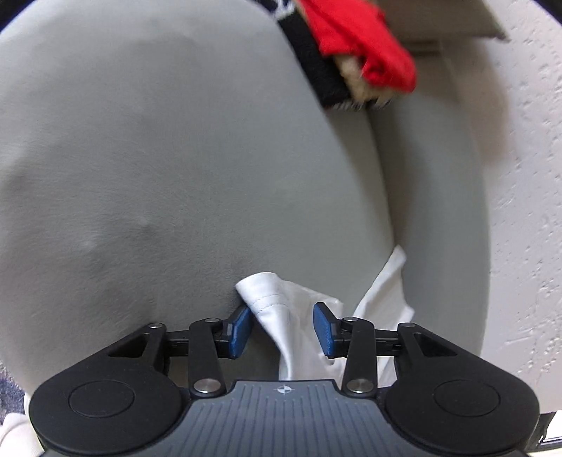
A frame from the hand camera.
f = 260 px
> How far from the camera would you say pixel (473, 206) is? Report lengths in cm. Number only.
46.3
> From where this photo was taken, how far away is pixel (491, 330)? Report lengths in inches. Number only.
22.7
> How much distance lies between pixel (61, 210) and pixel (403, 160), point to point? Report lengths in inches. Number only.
21.6
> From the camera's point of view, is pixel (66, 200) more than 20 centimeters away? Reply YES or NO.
NO
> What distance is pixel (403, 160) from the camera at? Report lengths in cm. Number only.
48.4
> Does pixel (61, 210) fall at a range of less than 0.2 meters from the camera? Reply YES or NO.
YES
